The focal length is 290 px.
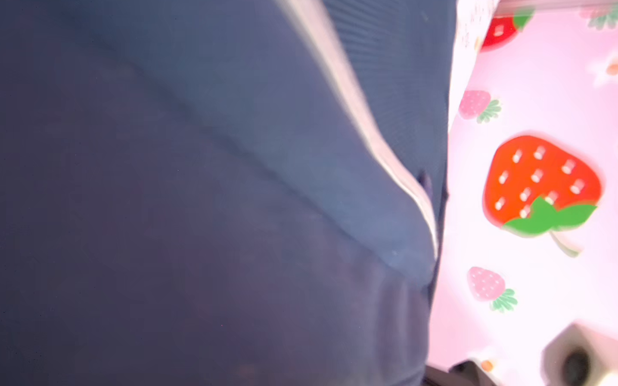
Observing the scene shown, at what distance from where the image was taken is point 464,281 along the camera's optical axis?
2.125ft

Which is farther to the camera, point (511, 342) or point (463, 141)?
point (463, 141)

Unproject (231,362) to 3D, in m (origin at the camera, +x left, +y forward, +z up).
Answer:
(0.019, 0.066, -0.038)

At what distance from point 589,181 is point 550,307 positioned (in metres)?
0.220

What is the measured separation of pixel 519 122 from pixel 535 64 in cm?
11.2

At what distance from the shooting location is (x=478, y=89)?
69.6 cm

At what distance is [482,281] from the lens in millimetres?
633

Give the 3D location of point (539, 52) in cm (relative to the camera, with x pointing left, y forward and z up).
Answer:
(-45.1, 65.6, 26.1)

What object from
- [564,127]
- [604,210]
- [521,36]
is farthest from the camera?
[521,36]

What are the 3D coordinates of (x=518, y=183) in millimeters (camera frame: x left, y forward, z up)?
(-405, 632, 15)

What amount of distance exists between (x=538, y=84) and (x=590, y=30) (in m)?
0.106

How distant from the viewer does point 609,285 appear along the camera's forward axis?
548 millimetres

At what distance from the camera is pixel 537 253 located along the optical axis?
60.0 cm

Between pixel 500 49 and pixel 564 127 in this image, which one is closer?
pixel 564 127

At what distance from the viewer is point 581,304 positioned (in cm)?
56.0

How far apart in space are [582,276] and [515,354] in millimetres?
173

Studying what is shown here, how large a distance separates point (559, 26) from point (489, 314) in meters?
0.544

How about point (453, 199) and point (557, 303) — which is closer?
point (557, 303)

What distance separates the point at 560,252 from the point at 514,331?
0.524 ft

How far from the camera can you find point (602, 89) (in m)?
0.600

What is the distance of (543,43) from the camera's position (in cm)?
65.5

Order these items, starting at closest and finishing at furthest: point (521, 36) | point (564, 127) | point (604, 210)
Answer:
1. point (604, 210)
2. point (564, 127)
3. point (521, 36)

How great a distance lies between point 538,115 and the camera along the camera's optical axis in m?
0.637
